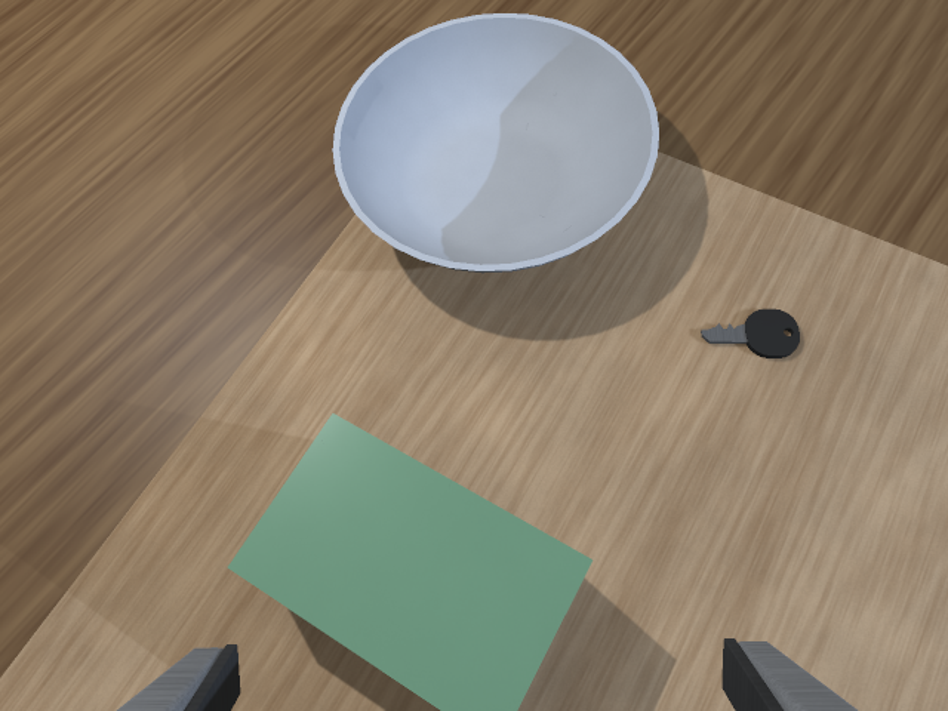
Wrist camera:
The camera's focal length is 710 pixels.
Right or left: which way to slide the gripper toward the key?
=> Going by the photo, right.
Right or left: which way to slide the gripper toward the block?
=> Going by the photo, left.
Right or left: which way to slide the gripper toward the surface at column 702, row 14?
=> Going by the photo, right.
Right or left: which way to slide the gripper toward the surface at column 273, row 217?
=> Going by the photo, left.
Right or left: which way to slide the gripper toward the surface at column 677, row 421?
=> Going by the photo, right.
Q: in the gripper's frame, how should the end effector translate to align with the bowl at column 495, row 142, in millimeters? No need to be exact.
=> I'd say 9mm to the right and 129mm up.
